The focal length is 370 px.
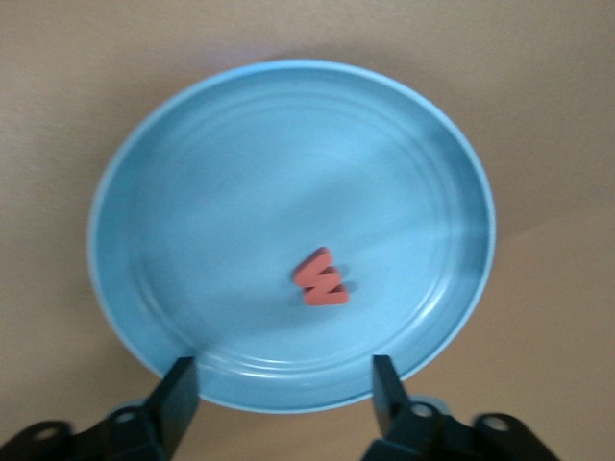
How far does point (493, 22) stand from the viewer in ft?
0.537

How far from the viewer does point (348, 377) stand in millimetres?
232

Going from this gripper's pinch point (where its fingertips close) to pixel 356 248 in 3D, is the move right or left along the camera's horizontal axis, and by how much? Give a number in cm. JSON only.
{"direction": "right", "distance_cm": 3.7}

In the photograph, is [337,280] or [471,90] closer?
[471,90]

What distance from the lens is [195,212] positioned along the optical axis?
0.611ft

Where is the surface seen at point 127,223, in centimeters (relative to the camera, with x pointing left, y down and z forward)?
(8.6, -0.4, 17.5)

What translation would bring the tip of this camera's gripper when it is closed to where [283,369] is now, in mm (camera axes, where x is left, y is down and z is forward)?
(5, 26, 68)

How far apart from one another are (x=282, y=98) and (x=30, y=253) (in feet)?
0.511

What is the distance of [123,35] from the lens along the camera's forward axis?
15.4 centimetres

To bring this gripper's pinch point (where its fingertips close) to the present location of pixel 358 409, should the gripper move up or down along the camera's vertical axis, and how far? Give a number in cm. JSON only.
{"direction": "down", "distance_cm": 7.0}

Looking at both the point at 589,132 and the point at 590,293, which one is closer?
the point at 589,132

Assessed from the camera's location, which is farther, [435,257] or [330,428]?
[330,428]

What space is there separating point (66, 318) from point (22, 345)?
35 mm

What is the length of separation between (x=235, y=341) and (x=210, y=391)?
0.032 metres

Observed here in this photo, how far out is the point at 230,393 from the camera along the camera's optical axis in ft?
0.725

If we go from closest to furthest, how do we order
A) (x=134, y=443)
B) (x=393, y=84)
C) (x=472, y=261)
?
(x=134, y=443), (x=393, y=84), (x=472, y=261)

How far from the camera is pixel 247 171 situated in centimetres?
18.0

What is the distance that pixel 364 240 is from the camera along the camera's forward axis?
202 millimetres

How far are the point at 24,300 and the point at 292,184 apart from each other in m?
0.164

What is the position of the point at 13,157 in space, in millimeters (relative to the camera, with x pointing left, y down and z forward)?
(138, -35, 172)

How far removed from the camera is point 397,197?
0.192 metres

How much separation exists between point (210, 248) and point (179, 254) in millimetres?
17

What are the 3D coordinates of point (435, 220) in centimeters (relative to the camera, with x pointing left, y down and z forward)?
(-6.7, -0.6, 19.6)

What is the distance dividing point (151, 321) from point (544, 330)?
9.86 inches

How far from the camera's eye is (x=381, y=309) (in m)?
0.221

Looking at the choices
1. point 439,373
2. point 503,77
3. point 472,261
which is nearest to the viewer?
point 503,77

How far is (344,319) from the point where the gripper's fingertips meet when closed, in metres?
0.068
